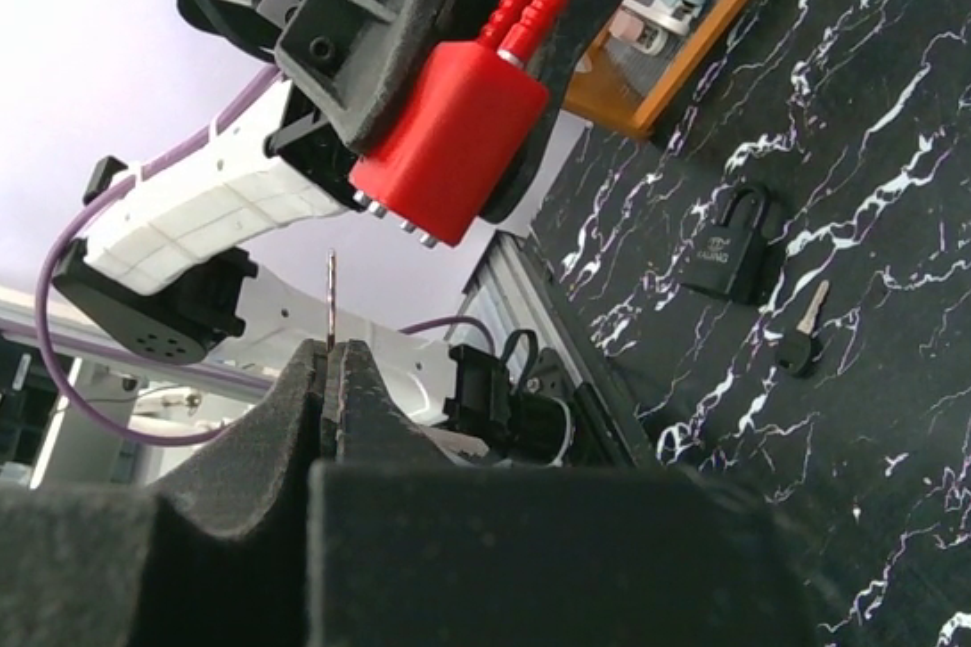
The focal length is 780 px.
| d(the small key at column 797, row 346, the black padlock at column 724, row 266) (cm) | 7.7 |
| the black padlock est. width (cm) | 4.7 |
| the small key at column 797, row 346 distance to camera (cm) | 48.5 |
